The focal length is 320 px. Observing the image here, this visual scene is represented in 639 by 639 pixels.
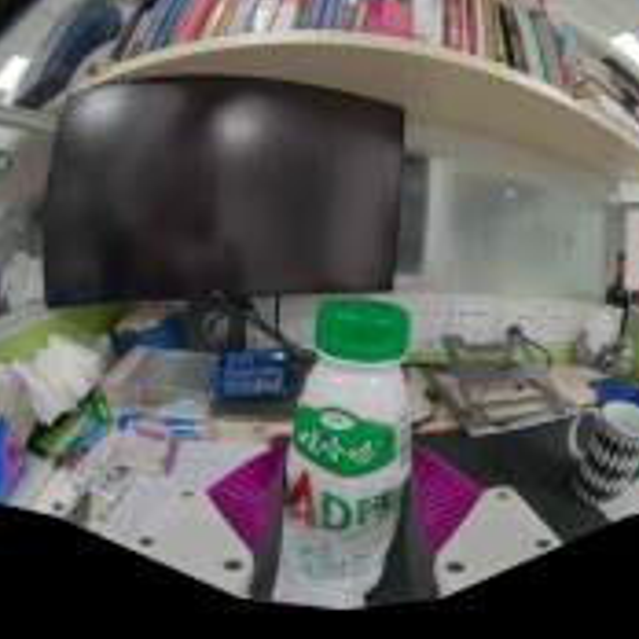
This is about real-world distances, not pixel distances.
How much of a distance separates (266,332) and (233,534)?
481 millimetres

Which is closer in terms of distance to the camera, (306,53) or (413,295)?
(306,53)

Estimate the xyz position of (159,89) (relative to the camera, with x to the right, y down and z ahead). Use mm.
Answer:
(-233, -318, 315)

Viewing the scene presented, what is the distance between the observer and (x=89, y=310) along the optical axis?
450 millimetres

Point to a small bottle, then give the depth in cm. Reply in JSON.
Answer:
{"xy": [347, 460], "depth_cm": 10.1}

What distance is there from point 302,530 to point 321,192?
0.427 metres

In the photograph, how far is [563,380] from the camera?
1.659 ft

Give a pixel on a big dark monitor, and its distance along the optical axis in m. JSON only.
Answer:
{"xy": [222, 192], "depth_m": 0.399}

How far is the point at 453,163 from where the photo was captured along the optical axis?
538 millimetres

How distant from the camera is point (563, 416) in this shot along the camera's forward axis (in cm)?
36.8

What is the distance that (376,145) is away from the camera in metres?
0.445

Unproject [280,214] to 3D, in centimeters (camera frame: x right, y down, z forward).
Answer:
(-5.6, -14.7, 43.4)

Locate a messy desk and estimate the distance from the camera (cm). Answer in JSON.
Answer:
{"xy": [152, 380], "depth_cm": 37.1}

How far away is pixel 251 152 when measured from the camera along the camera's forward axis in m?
0.394

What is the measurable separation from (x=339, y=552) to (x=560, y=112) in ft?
1.867

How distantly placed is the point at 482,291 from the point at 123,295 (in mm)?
649

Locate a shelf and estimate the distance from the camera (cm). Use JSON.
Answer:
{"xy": [372, 64], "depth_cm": 30.8}

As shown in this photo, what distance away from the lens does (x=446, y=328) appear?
0.584 metres

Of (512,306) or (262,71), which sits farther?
(512,306)

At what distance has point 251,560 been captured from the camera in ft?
0.208

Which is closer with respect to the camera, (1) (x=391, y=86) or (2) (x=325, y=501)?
(2) (x=325, y=501)
